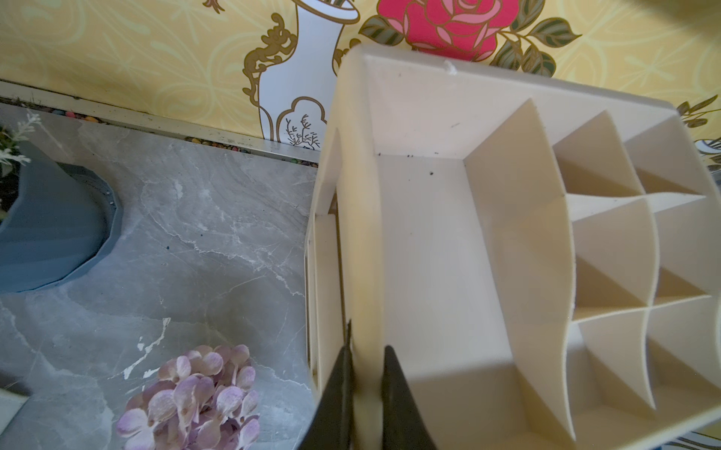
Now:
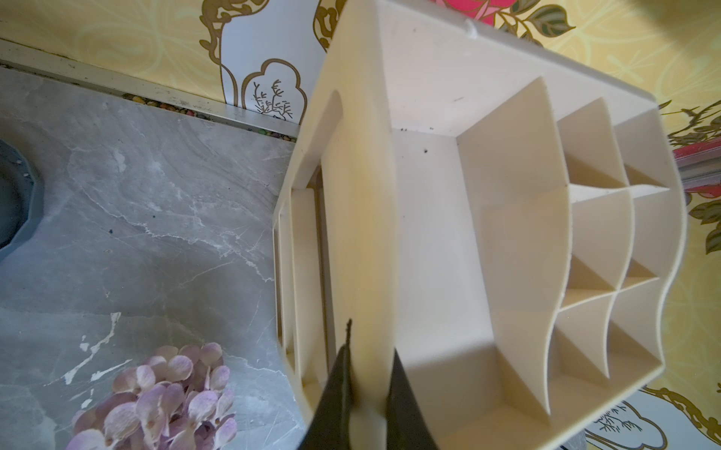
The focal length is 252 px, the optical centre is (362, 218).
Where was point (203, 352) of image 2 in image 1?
[233, 353]
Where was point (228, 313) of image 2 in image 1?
[259, 324]
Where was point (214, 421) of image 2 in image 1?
[239, 419]
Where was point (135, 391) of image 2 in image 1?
[174, 380]
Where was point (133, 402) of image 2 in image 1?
[172, 390]
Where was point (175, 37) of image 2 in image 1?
[224, 88]
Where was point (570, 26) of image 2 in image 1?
[576, 34]
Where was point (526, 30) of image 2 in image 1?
[531, 44]
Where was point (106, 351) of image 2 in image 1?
[157, 352]
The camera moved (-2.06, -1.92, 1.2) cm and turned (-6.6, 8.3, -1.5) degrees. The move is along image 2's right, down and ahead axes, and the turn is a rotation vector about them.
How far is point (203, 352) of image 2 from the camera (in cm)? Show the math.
In image 1: (233, 353)
Lens distortion: small, but non-square pixels can throw off triangulation
Estimated depth ~ 20.6 cm
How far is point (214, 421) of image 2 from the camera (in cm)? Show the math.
In image 1: (239, 419)
Lens distortion: small, but non-square pixels can throw off triangulation
Estimated depth ~ 19.4 cm
